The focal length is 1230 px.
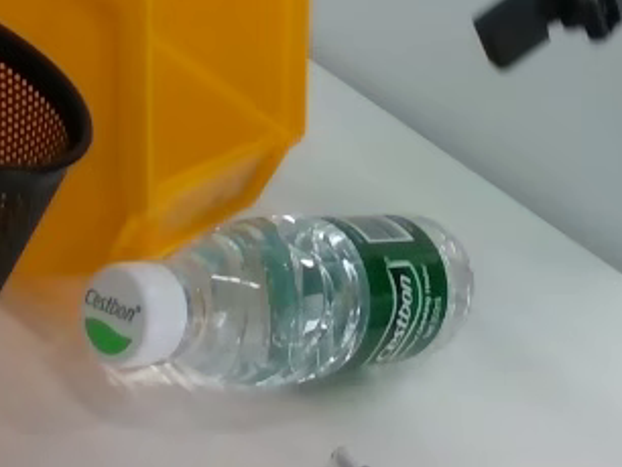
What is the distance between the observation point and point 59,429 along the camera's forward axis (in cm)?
37.8

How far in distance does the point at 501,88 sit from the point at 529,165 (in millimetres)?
54

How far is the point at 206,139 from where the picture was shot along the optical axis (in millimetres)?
504

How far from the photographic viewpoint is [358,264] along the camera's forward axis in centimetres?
44.5

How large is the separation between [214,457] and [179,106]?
161mm

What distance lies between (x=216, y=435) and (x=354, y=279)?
0.240 ft

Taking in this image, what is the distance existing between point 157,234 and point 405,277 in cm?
10.1

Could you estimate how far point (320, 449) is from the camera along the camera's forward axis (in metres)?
0.440

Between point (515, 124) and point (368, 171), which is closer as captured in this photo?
point (368, 171)

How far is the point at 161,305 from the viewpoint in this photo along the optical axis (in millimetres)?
379

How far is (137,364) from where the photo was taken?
0.383m

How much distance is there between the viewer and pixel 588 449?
55.0cm

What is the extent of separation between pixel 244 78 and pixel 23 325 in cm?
14.4

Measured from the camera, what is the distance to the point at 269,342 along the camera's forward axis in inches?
16.39

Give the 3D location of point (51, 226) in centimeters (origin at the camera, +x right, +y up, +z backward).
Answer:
(-8.2, 0.3, -40.0)

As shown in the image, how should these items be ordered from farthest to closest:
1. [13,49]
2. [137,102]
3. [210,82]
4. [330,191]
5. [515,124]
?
[515,124] → [330,191] → [210,82] → [137,102] → [13,49]

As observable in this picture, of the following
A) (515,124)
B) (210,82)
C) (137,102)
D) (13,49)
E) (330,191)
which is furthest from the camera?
(515,124)

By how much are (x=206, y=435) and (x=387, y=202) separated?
0.281 m

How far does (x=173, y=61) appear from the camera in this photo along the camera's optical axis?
50.3cm

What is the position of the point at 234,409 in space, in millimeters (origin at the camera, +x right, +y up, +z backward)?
(-26, -60, -434)

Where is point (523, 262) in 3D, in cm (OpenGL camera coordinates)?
(12.1, -1.7, -70.4)

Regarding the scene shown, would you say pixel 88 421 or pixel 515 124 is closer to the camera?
pixel 88 421
